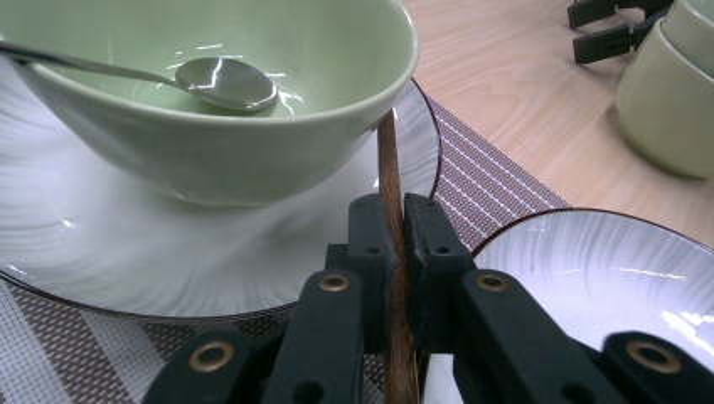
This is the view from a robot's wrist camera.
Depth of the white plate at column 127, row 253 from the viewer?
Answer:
126 mm
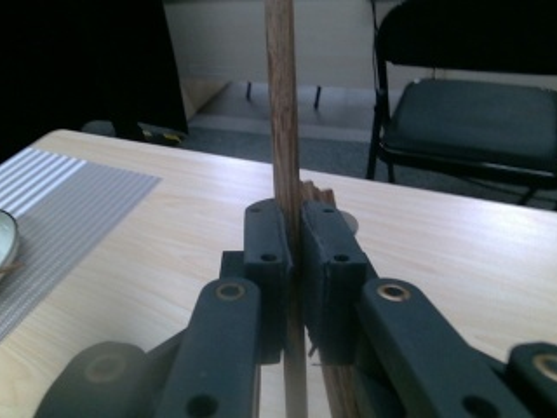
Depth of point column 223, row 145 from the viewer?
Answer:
1779 mm
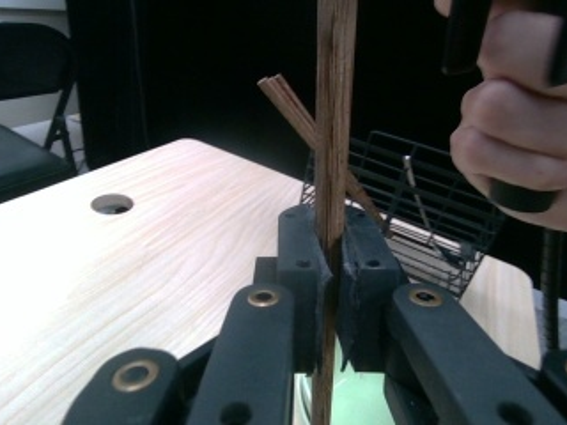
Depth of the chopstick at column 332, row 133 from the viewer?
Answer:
86 mm
